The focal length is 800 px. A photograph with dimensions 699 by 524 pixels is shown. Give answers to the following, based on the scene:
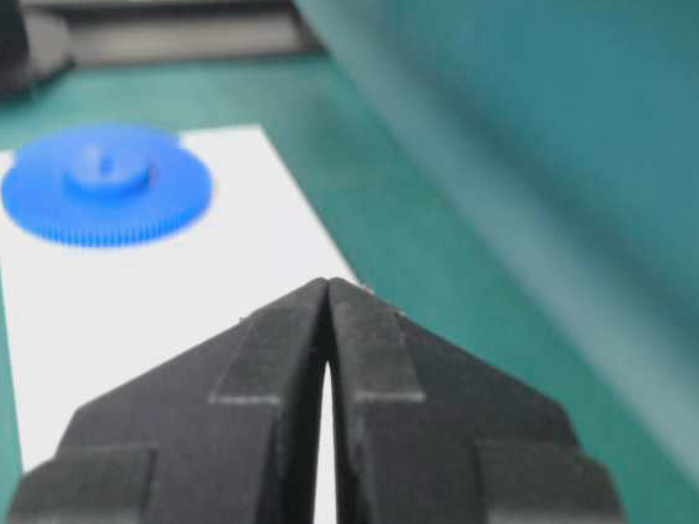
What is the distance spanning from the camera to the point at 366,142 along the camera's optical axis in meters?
0.631

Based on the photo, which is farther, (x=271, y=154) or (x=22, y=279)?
(x=271, y=154)

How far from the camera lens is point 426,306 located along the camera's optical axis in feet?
1.602

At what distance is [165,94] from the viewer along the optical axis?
68.2cm

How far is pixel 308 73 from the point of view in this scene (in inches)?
28.31

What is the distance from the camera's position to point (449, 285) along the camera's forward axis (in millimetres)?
504

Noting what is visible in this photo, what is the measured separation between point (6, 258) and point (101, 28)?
1.166 ft

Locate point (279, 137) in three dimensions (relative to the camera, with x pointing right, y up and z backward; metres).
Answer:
(-0.055, 0.098, -0.631)

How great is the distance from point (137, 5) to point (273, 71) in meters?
0.168

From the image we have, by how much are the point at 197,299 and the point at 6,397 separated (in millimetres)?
116

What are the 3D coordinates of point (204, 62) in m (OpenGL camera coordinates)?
(-0.132, 0.183, -0.732)

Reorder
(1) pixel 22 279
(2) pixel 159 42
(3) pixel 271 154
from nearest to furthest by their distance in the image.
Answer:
(1) pixel 22 279, (3) pixel 271 154, (2) pixel 159 42

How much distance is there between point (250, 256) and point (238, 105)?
21.4cm

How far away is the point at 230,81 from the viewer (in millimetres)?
703

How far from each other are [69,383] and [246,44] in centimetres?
42.8

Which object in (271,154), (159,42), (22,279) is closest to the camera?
(22,279)

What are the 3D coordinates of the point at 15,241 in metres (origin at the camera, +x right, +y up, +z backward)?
(-0.213, 0.013, -0.505)

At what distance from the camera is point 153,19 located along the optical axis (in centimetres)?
78.5

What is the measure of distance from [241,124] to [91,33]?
22.5 cm

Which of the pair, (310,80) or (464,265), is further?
(310,80)

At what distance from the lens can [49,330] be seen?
0.445 meters

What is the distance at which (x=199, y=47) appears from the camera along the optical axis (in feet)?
2.428
